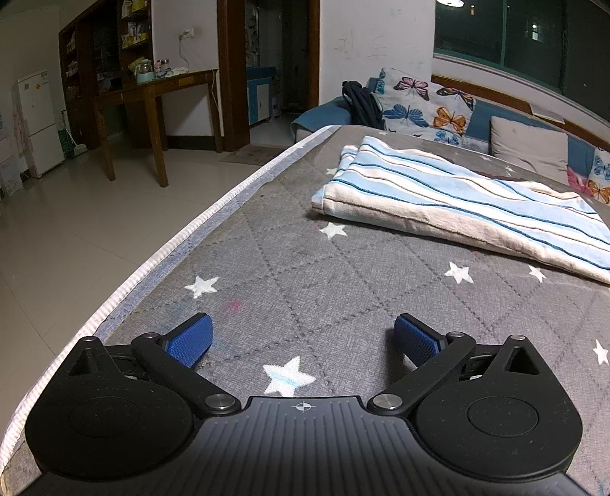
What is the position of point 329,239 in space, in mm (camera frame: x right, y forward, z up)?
(20, 222, 9)

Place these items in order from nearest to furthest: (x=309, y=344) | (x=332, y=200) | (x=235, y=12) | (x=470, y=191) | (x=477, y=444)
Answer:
(x=477, y=444) < (x=309, y=344) < (x=332, y=200) < (x=470, y=191) < (x=235, y=12)

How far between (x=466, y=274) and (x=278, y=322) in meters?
0.142

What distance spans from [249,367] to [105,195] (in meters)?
2.327

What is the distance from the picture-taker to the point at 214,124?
2220 millimetres

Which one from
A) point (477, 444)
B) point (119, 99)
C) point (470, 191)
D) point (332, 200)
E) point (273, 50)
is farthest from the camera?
point (273, 50)

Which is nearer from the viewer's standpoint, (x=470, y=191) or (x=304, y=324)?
(x=304, y=324)

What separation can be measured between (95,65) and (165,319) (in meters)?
4.563

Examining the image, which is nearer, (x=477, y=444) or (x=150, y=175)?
(x=477, y=444)

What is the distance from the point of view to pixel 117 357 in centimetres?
8.1

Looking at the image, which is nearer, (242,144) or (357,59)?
(357,59)

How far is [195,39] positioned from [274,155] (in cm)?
130.2

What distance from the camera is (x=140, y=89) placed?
54.44 inches

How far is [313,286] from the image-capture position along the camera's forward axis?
181 millimetres

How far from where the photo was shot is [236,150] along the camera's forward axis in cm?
236.2

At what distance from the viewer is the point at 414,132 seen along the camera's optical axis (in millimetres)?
1427

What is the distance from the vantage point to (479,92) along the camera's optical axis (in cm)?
144.3

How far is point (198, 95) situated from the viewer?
211.9 cm

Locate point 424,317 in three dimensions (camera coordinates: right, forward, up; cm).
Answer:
(7.3, 15.9, -4.1)

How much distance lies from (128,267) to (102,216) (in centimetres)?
71.1

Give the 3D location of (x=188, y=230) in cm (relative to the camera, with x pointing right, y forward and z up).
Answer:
(-9.9, 22.9, 1.7)

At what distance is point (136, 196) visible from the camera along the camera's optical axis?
1.751 meters

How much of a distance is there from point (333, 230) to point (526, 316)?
167mm
